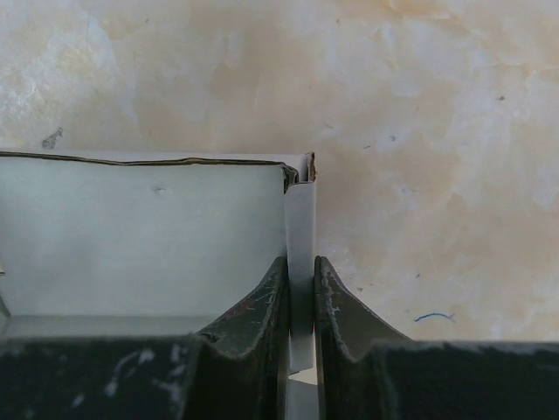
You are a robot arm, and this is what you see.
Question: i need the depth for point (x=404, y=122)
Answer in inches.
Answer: 6.5

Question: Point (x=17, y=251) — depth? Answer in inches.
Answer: 6.5

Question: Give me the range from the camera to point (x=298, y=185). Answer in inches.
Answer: 4.5

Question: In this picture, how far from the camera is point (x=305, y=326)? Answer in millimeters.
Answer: 131

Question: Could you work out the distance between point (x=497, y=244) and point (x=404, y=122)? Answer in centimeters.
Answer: 7.6

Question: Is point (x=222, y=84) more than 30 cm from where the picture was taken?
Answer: No.

